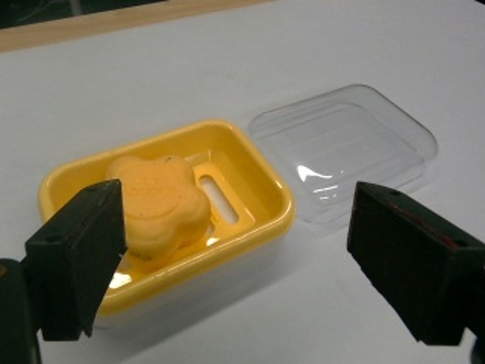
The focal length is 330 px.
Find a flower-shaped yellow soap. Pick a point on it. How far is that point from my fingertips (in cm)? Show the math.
Where the fingertips would meet: pixel (232, 204), depth ≈ 11.4 cm
Flower-shaped yellow soap: pixel (167, 210), depth ≈ 16.5 cm
Ahead = object depth - fingertip depth = 16.5 - 11.4 = 5.1 cm
Right of the fingertips ≈ -2.8 cm
Down from the fingertips ≈ 0.6 cm
Distance = √(ahead² + right² + down²) = √(5.1² + (-2.8)² + 0.6²) = 5.8 cm
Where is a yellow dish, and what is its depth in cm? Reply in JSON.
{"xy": [246, 188], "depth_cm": 21.4}
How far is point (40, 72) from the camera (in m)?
0.30
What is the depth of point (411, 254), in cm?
7.2
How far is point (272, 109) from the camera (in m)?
0.29
